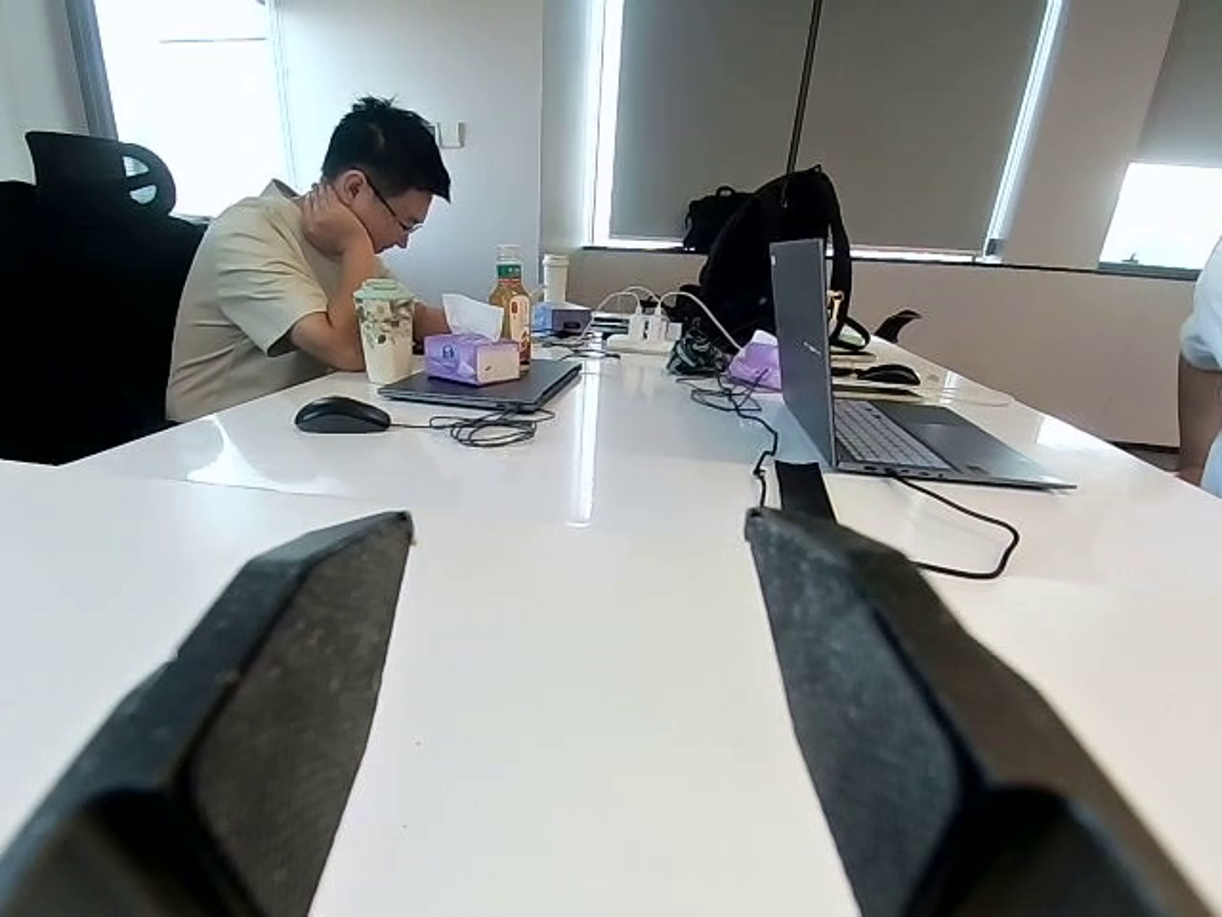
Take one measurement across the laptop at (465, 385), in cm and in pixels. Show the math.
Real size ~ 26.8 cm
Opposite edges: (384, 385), (566, 385)
Size in pixels = 566 - 384 = 182 px
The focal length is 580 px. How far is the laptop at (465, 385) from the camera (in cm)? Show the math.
Depth = focal length * real size / size in pixels = 580 * 26.8 / 182 = 85.4 cm
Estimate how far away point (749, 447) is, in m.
0.701
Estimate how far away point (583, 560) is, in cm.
43.6
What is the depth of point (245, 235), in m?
0.969
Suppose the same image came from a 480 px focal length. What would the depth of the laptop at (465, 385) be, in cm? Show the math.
Depth = focal length * real size / size in pixels = 480 * 26.8 / 182 = 70.7 cm
